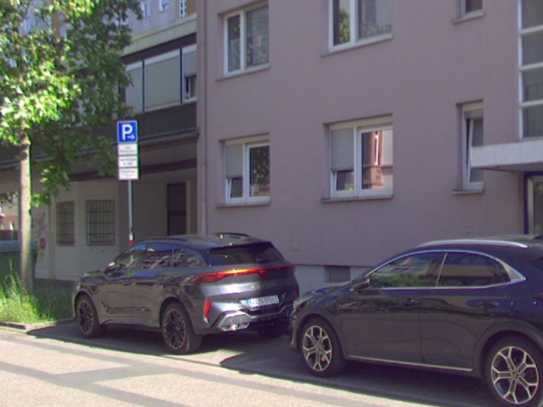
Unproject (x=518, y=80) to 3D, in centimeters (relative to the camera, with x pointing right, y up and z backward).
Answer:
(380, 183, -1178)

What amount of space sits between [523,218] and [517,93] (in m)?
1.88

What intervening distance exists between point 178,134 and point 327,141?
27.3 feet

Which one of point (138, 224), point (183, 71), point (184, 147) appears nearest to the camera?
point (184, 147)

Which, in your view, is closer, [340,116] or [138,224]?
[340,116]

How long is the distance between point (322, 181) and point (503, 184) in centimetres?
410

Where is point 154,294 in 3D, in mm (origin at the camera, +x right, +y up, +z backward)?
(-1633, -1264, -11410)

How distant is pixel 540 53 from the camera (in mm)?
12294

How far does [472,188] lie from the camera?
41.4 ft

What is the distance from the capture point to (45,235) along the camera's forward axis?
94.9 feet

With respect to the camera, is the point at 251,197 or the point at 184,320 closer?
the point at 184,320

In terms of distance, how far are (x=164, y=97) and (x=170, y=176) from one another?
2.43 meters

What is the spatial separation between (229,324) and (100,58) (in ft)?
30.3

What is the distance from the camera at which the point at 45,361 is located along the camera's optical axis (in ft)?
34.7

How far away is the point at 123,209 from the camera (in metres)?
27.1

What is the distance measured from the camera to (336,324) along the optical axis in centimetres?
844

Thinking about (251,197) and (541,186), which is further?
(251,197)

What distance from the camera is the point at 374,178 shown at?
16.9m

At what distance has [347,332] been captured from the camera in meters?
8.47

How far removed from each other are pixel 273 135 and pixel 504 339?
9.69m

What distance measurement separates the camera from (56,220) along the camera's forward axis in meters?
28.3

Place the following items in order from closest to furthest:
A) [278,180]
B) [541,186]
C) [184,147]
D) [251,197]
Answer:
1. [541,186]
2. [278,180]
3. [251,197]
4. [184,147]

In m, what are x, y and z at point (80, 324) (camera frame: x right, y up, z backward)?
(-3.06, -1.92, -13.16)
